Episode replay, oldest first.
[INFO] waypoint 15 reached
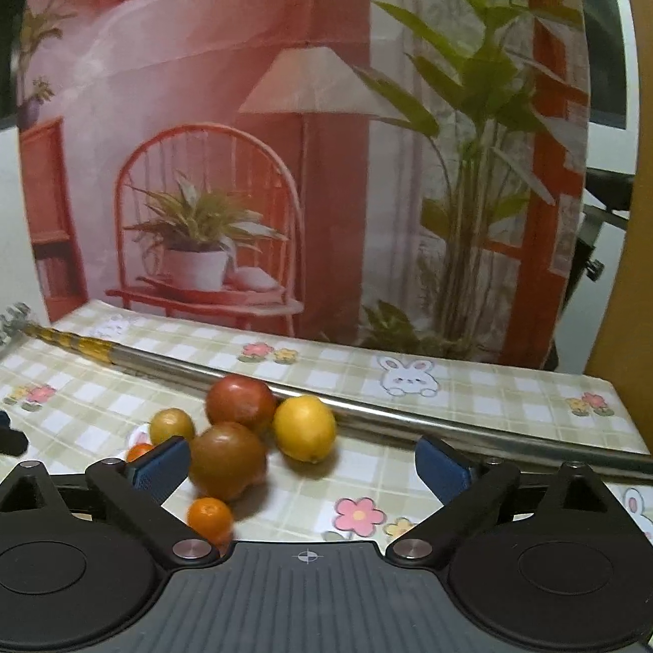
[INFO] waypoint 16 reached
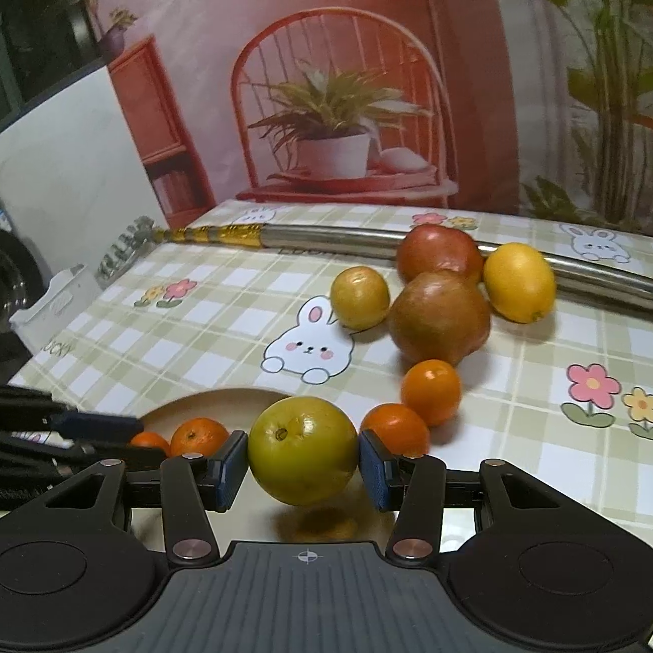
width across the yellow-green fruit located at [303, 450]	3.9 centimetres
